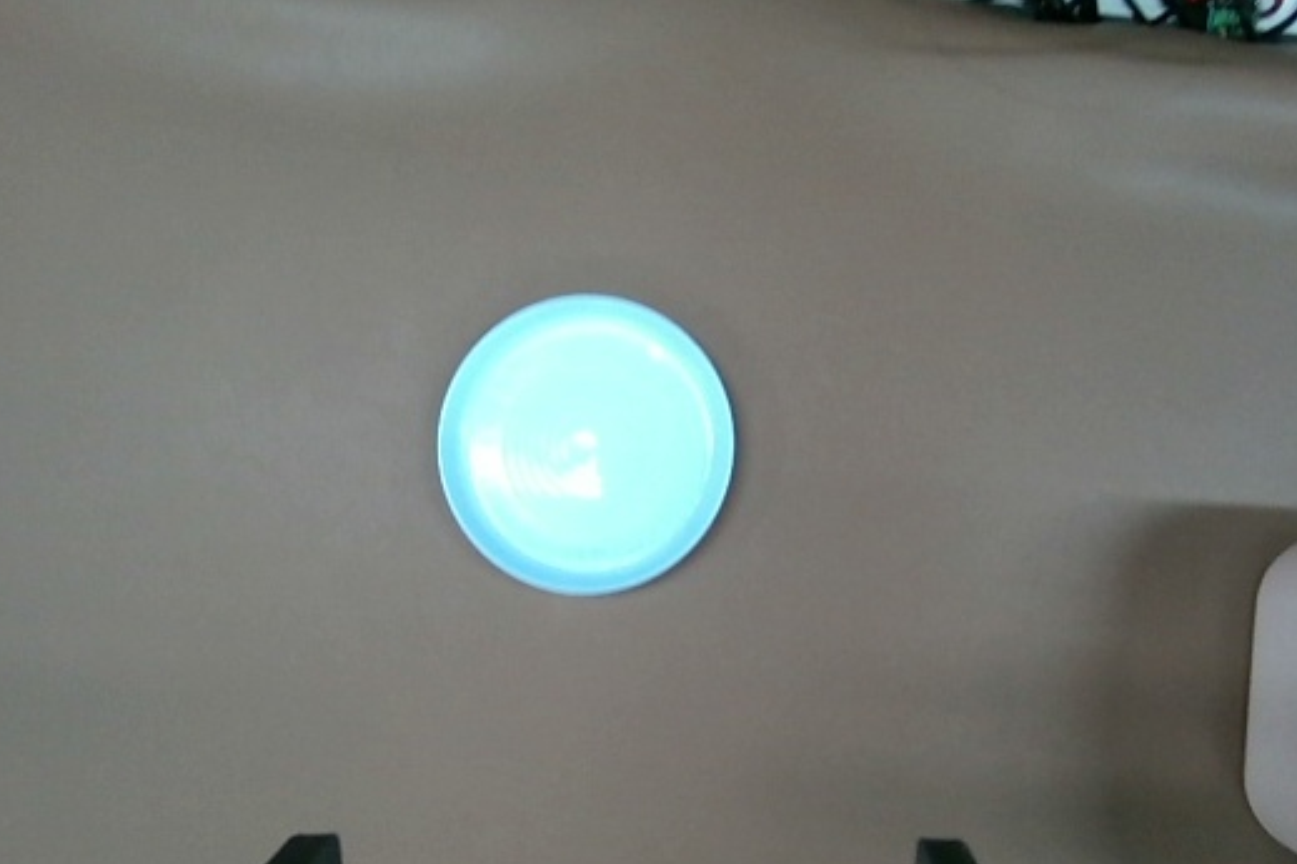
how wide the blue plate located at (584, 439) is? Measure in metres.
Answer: I'd say 0.184 metres.
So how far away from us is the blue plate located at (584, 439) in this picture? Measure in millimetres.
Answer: About 617 millimetres.
